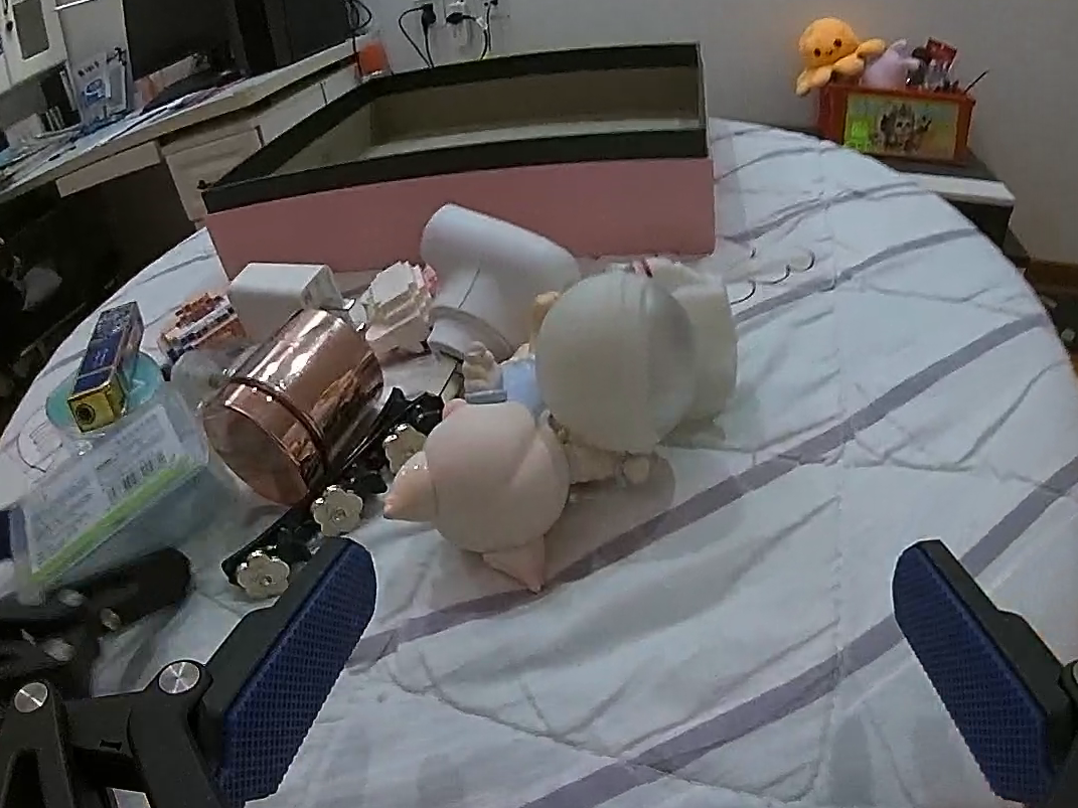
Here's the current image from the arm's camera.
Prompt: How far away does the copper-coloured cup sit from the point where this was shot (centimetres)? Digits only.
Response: 16.8

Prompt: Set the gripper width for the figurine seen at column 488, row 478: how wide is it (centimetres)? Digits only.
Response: 3.7

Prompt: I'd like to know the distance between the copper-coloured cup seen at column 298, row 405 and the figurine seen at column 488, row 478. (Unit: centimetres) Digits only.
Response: 7.3

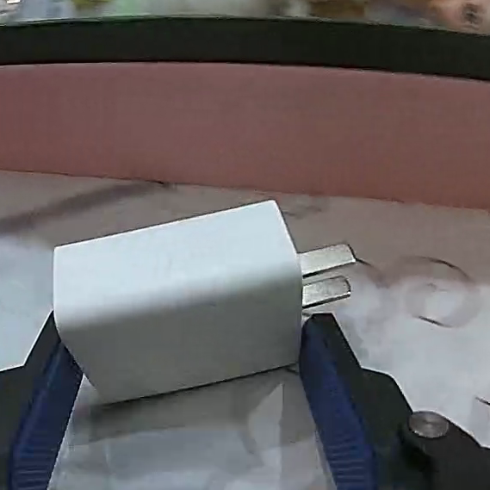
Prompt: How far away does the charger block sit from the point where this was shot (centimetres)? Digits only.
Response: 9.8

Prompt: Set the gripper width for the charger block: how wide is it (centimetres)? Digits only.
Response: 4.7

